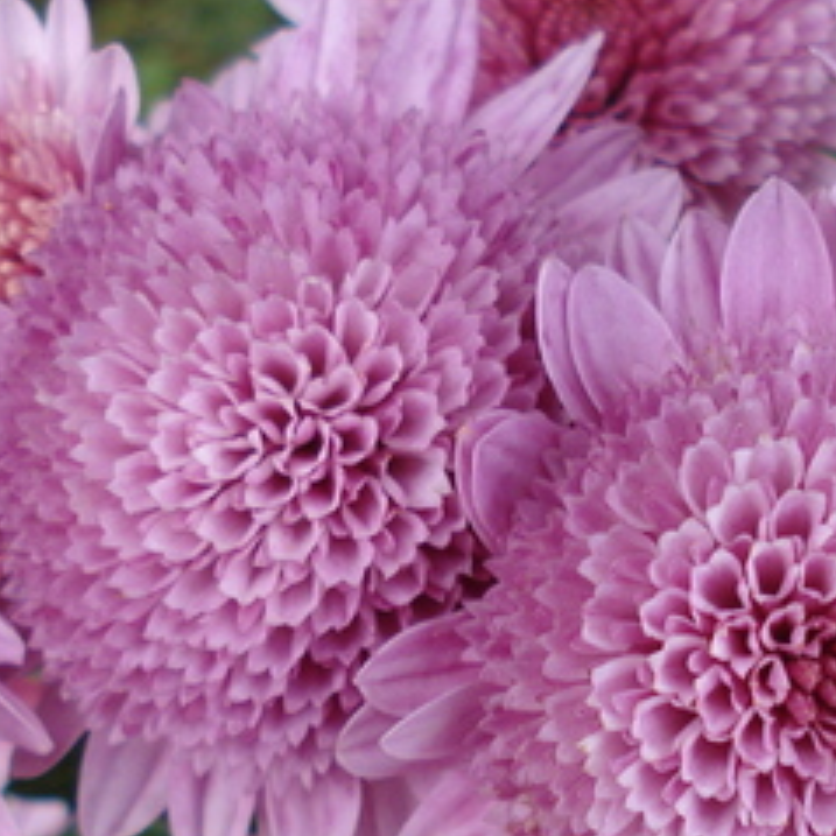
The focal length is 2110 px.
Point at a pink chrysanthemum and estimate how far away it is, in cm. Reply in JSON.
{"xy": [788, 690], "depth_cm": 14.0}
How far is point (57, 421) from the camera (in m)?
0.148
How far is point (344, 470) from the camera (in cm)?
14.5
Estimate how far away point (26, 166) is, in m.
0.166
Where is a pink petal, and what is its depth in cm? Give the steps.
Position in the image: (599, 341)
Endpoints: (557, 264), (634, 400)
Size in the image = sqrt((634 - 557)^2 + (400 - 264)^2) = 156 px
Physical size: about 1.1 cm
Depth = focal length * physical size / size in the image = 2110 * 1.1 / 156 = 14.9 cm
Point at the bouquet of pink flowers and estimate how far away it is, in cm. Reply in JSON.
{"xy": [397, 512], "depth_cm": 14.7}
